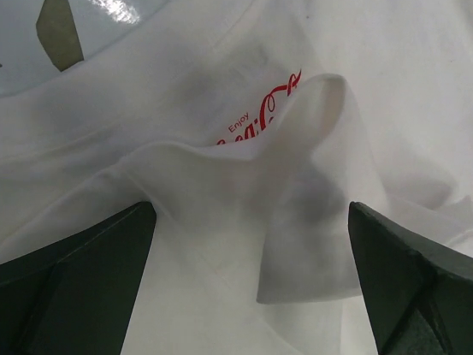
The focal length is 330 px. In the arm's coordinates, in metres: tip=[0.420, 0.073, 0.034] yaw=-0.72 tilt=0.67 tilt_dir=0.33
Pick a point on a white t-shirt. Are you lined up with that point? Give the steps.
White t-shirt: at (214, 116)
Going straight down, the gripper lands at: (241, 199)
Offset right in the picture ≈ -0.010 m
Offset up in the picture ≈ 0.038 m
Picture right, in the arm's axes = (cos(yaw), sin(yaw)) = (cos(-0.72), sin(-0.72)) = (0.752, -0.659)
Picture up, in the arm's axes = (-sin(yaw), cos(yaw)) = (0.659, 0.752)
Move = offset right · picture right + offset up · picture up = -0.010 · (0.752, -0.659) + 0.038 · (0.659, 0.752) = (0.018, 0.035) m
Target = tip + move = (0.420, 0.073) + (0.018, 0.035) = (0.438, 0.108) m
Length of the move = √(0.018² + 0.035²) = 0.039 m
Lined up (within 0.02 m)? 0.039 ≥ 0.02, so no
